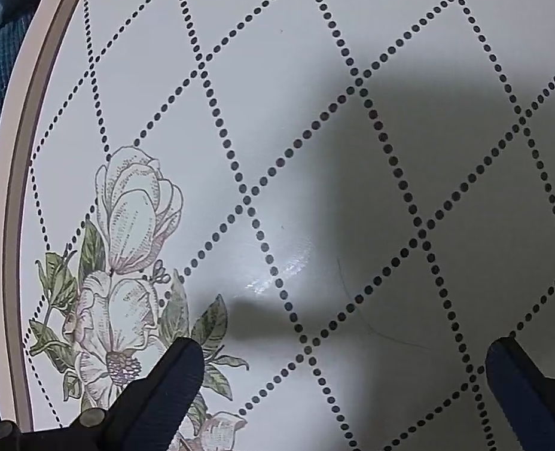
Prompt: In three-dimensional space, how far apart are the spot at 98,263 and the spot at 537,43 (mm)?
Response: ~229 millimetres

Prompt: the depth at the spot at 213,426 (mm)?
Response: ~154 millimetres

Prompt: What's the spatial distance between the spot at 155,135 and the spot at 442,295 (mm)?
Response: ~141 millimetres

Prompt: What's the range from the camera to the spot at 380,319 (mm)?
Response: ~137 millimetres

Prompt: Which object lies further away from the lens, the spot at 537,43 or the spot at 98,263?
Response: the spot at 98,263

